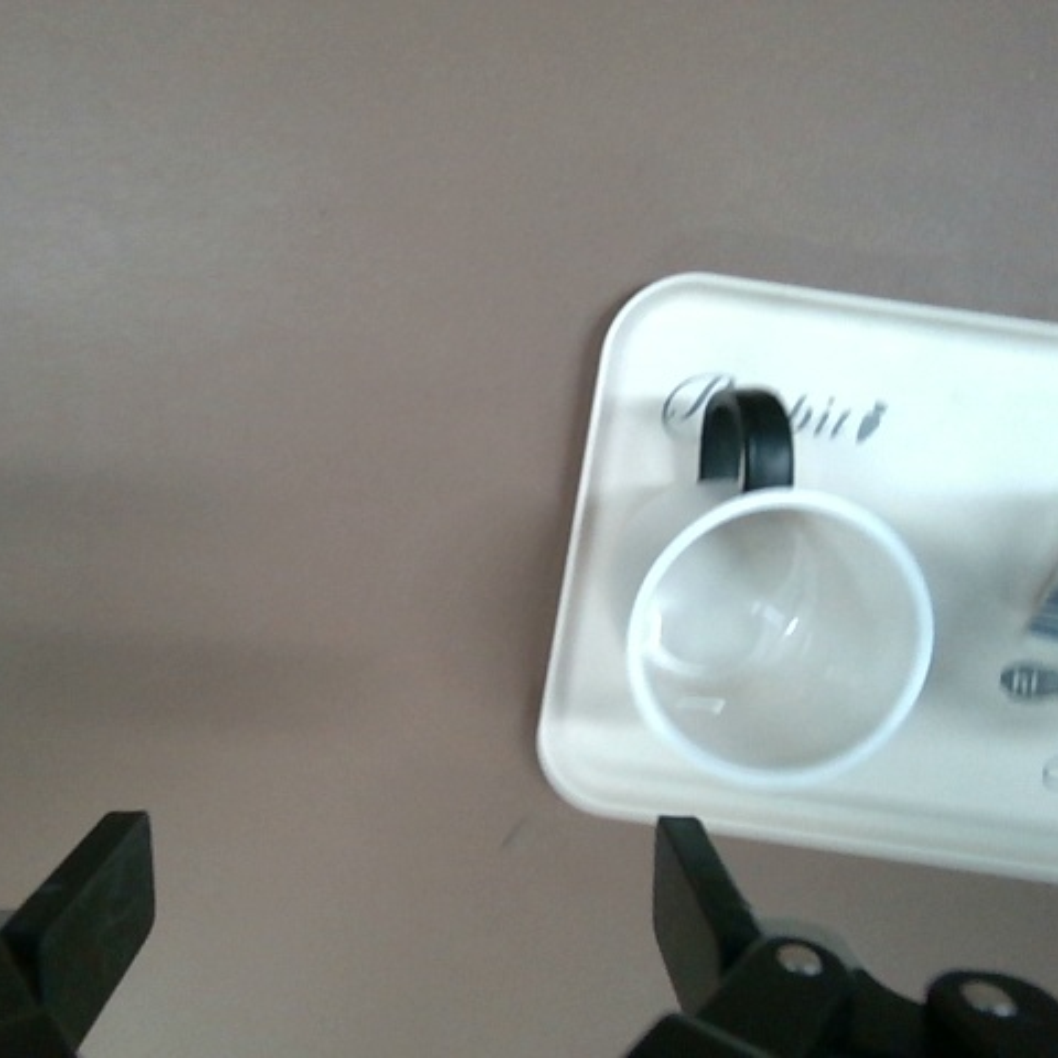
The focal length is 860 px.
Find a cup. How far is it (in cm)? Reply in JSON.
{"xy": [781, 629], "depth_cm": 34.5}
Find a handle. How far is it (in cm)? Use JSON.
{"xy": [746, 446], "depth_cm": 26.3}
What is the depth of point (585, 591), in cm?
34.6
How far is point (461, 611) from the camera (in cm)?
35.2
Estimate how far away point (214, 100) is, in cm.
32.4
